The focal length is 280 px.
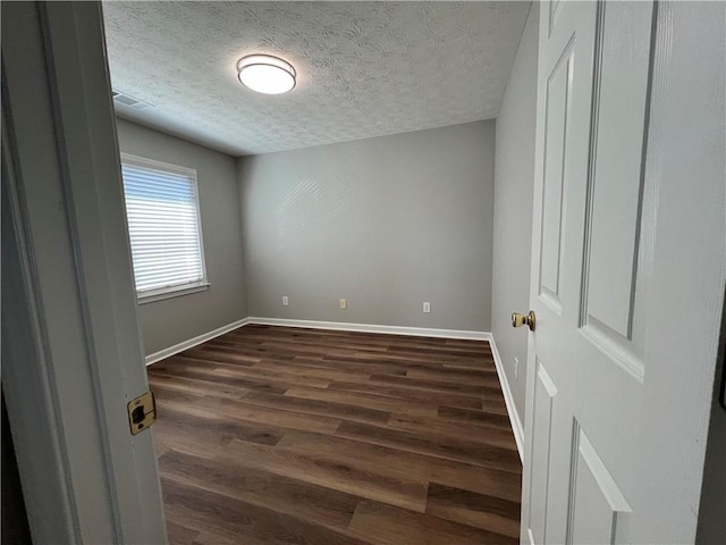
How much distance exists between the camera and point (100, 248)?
1.37 feet

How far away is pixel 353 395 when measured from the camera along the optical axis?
222 centimetres

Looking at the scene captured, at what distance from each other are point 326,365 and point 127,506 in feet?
7.92

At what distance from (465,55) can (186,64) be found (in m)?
1.88

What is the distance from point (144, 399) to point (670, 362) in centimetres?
78

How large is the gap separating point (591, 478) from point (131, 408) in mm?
859

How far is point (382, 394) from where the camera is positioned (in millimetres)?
2225

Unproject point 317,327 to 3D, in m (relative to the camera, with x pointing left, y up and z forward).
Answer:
(0.65, -0.78, 3.96)

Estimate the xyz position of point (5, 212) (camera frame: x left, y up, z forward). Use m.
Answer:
(0.42, 0.07, 0.33)

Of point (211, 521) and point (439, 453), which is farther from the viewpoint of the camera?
point (439, 453)

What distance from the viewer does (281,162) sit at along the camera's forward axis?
3789 mm

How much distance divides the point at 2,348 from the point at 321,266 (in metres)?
3.48

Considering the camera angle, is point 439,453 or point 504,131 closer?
point 439,453

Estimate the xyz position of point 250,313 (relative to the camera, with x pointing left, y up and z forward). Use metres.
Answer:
(1.74, -0.64, 4.29)

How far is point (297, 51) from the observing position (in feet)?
5.84

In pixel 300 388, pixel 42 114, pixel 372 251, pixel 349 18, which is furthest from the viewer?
pixel 372 251

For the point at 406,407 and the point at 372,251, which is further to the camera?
the point at 372,251

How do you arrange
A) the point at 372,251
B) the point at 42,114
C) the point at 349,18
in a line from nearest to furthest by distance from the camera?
1. the point at 42,114
2. the point at 349,18
3. the point at 372,251

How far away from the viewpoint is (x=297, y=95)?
231 centimetres

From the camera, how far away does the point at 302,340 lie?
3.52 metres

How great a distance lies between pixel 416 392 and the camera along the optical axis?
2.23 meters

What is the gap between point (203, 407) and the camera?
2.16m

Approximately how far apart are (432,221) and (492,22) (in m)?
1.90
